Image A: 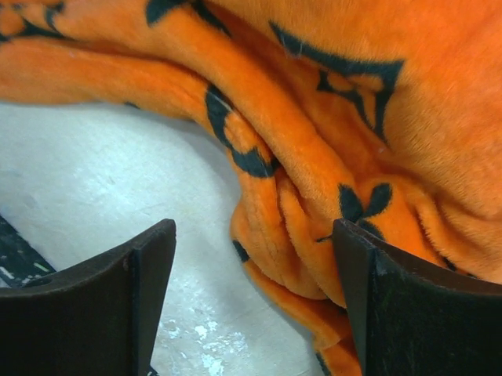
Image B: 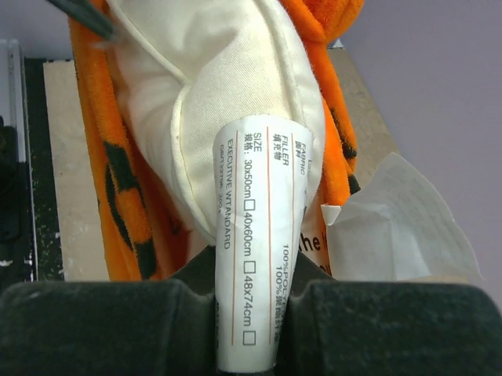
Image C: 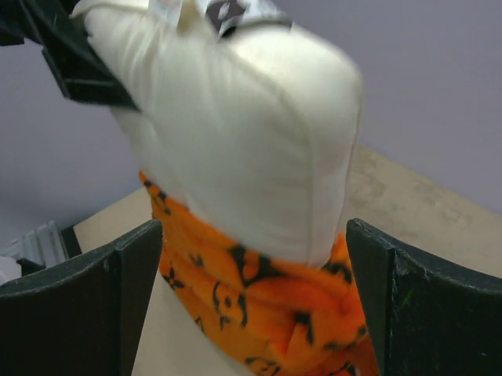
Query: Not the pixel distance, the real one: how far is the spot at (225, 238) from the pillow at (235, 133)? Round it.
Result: 5 in
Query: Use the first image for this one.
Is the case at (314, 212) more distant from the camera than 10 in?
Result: nope
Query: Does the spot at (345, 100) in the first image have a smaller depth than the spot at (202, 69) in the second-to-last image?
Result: nope
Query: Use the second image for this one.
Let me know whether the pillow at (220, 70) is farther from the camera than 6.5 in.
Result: nope
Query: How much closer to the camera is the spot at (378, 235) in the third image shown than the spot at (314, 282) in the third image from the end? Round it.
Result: 2 in
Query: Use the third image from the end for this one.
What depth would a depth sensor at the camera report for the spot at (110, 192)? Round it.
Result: 8 in
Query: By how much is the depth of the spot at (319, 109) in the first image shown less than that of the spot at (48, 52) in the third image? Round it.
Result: 4 in
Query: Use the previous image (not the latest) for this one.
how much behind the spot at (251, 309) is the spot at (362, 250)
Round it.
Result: 3 in
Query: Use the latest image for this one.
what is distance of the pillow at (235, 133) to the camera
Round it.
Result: 6 in
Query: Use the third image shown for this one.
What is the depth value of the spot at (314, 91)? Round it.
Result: 5 in
